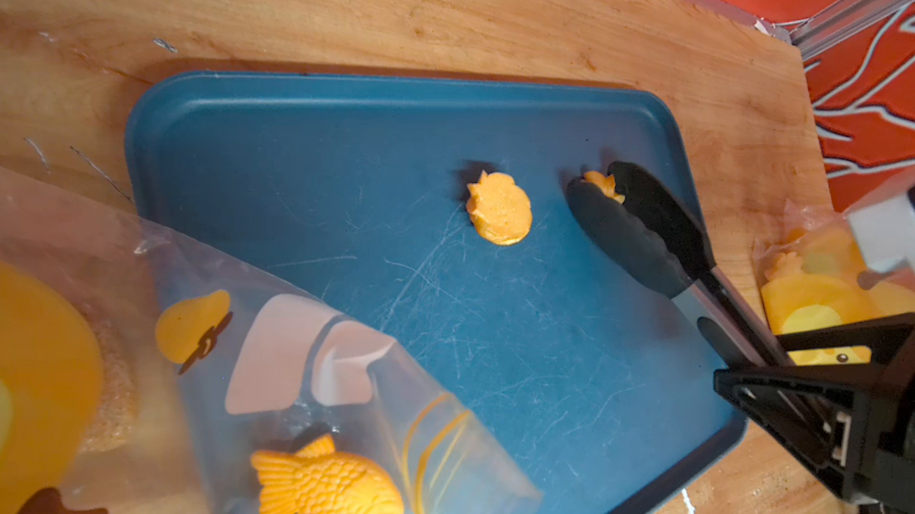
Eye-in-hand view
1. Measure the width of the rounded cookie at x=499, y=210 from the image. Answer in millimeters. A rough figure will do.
Close to 40 millimetres.
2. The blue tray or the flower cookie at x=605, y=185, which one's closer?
It's the blue tray.
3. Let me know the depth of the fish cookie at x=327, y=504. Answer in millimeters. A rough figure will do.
I'd say 165 millimetres.
